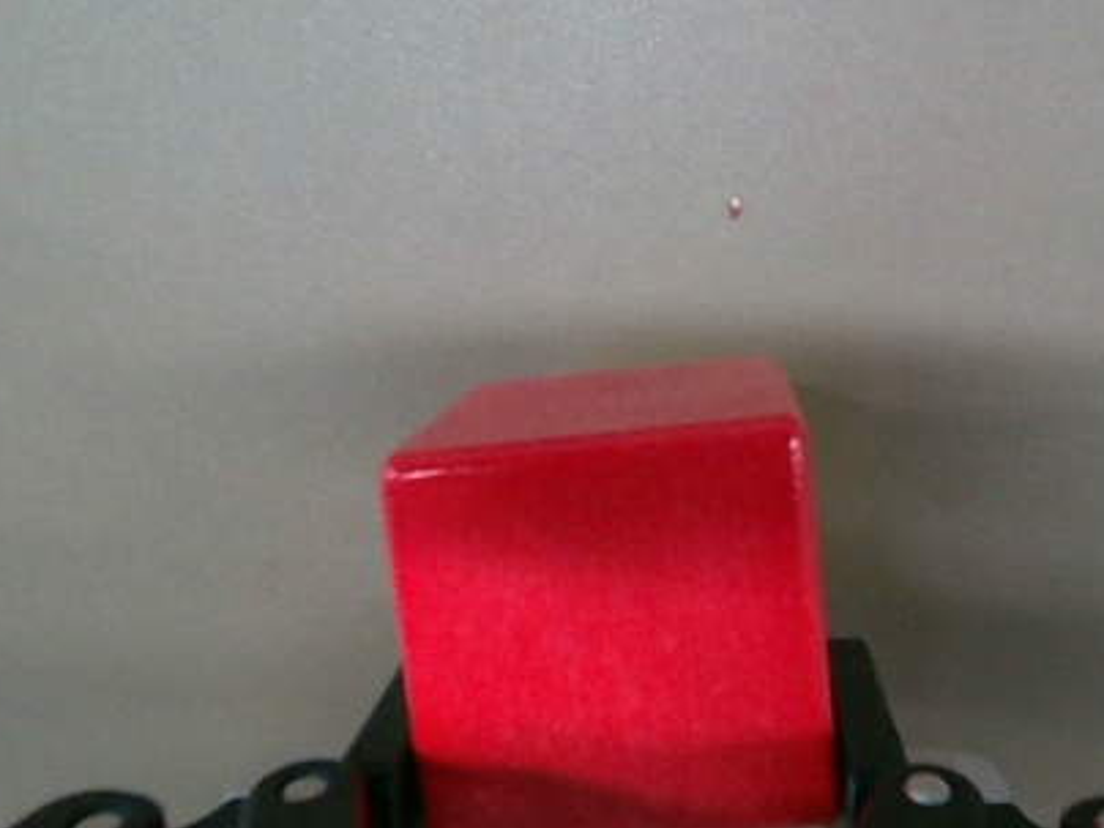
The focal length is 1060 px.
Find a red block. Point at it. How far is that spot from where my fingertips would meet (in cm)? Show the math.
Where the fingertips would meet: at (641, 693), depth ≈ 16.4 cm
Red block: at (605, 553), depth ≈ 12.4 cm
Ahead = object depth - fingertip depth = 12.4 - 16.4 = -4.0 cm
Right of the fingertips ≈ -0.2 cm
Down from the fingertips ≈ -3.2 cm
Straight-line distance = √(ahead² + right² + down²) = √((-4.0)² + (-0.2)² + (-3.2)²) = 5.1 cm
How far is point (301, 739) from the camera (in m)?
0.22
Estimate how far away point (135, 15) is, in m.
0.21
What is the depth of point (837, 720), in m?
0.14
